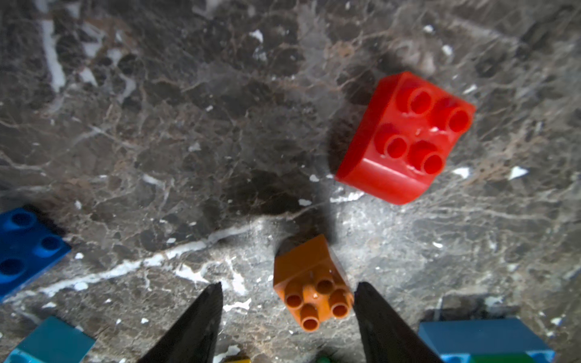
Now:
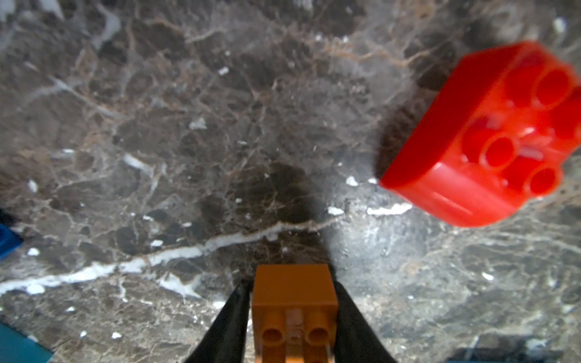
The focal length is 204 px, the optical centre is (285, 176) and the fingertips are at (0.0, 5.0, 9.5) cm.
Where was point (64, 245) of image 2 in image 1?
[101, 248]
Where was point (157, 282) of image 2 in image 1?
[173, 273]
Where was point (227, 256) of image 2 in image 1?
[226, 246]
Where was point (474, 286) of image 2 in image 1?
[428, 254]
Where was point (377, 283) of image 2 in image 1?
[348, 258]
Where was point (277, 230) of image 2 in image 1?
[262, 221]
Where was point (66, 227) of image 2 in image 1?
[103, 233]
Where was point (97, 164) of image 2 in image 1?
[124, 184]
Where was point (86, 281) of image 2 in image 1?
[119, 276]
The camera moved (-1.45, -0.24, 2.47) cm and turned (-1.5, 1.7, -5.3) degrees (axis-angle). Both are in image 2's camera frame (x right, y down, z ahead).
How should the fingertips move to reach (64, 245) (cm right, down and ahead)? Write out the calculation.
Match in image 1: (101, 248)
Lens distortion: small
With the camera's turn undone = (101, 248) rotated by (1.5, -1.7, 5.3) degrees = (85, 226)
Disparity in x = 85 - 64 = 21 px
Pixels from centre = 85 - 285 = -200 px
Depth = (focal length * move right - pixels from centre * move ahead) / disparity = (204 * (-1.45) - (-200) * 2.47) / 21 = (-295.8 - (-494)) / 21 = 198.2 / 21 = 9.4 cm
Right of the camera: about -10.3 cm
Down from the camera: about 3.0 cm
Offset = (right, down, depth) - fingertips = (-10.3, 3.0, 9.4) - (0.0, 5.0, 9.5) = (-10.3, -2.0, -0.1) cm
Between the fingers? no
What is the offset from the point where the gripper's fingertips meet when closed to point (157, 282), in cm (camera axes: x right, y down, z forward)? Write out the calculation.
Match in image 1: (173, 273)
Lens distortion: small
With the camera's turn undone = (173, 273) rotated by (1.5, -1.7, 5.3) degrees = (158, 257)
Disparity in y = 257 - 282 = -25 px
Pixels from centre = 257 - 176 = 81 px
Depth = (focal length * move down - pixels from centre * move ahead) / disparity = (204 * (-0.24) - 81 * 2.47) / (-25) = (-48.96 - 200.07) / (-25) = -249.03 / (-25) = 10.0 cm
Right of the camera: about -6.3 cm
Down from the camera: about 4.9 cm
Offset = (right, down, depth) - fingertips = (-6.3, 4.9, 10.0) - (0.0, 5.0, 9.5) = (-6.3, -0.1, 0.5) cm
Between the fingers? no
